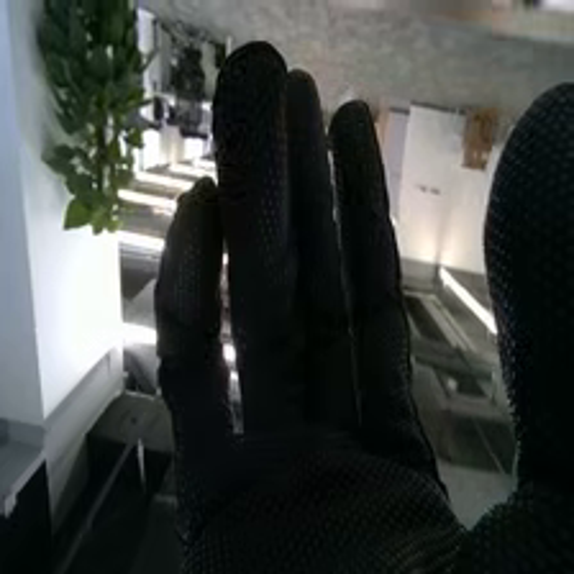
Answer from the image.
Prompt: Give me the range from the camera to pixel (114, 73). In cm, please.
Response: 206.0 cm.

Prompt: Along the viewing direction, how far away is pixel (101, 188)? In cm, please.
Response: 224.3 cm.

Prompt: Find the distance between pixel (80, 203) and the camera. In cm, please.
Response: 221.1 cm.

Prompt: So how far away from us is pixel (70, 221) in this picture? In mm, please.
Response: 2213 mm.

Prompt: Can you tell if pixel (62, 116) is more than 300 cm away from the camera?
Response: No.

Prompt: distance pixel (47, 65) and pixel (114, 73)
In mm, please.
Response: 402 mm.

